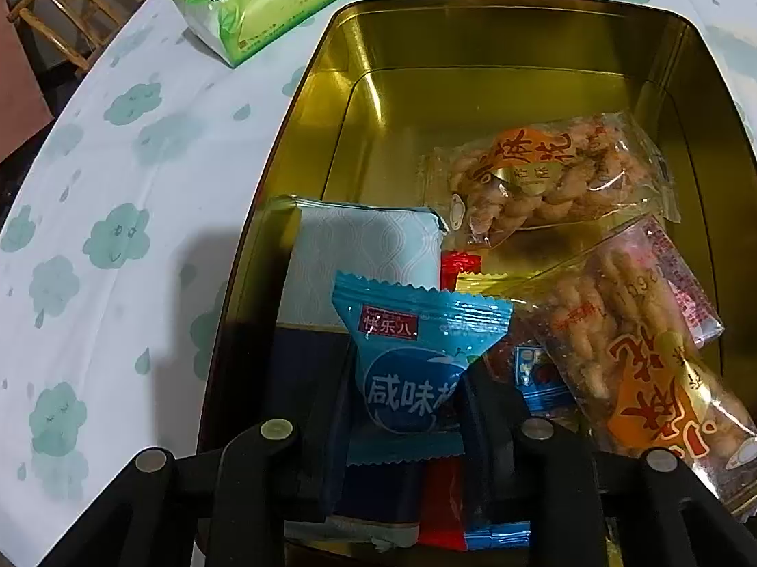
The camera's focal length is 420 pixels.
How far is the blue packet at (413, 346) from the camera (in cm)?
11.0
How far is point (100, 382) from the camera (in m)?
0.17
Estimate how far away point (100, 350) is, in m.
0.18
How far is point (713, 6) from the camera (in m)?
0.22
